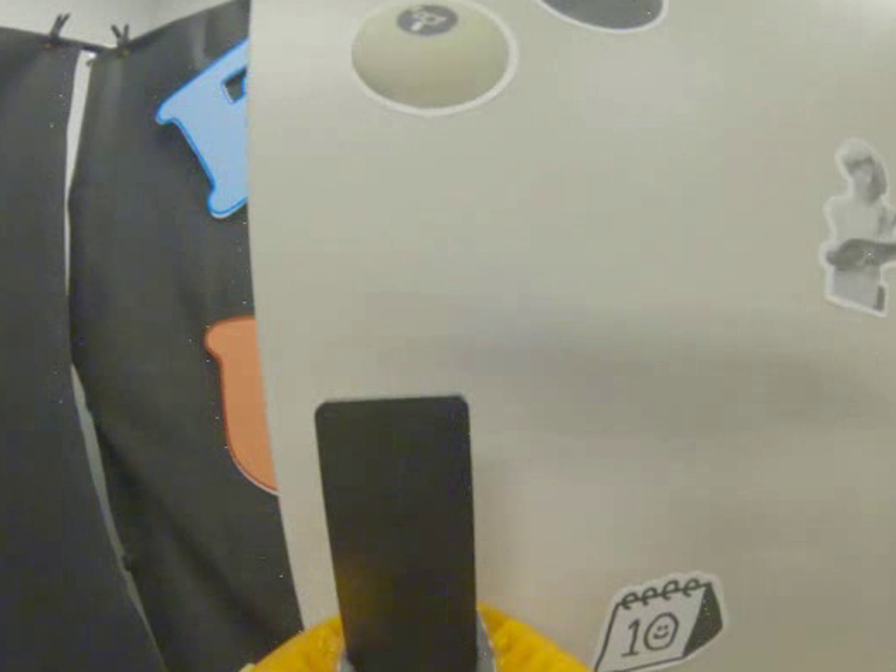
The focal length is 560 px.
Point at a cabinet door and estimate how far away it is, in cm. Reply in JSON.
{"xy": [669, 338], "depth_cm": 15.7}
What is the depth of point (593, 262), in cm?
15.5
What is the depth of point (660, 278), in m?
0.153
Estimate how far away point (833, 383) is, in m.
0.151
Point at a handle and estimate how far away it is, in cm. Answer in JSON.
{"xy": [395, 579], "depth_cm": 12.1}
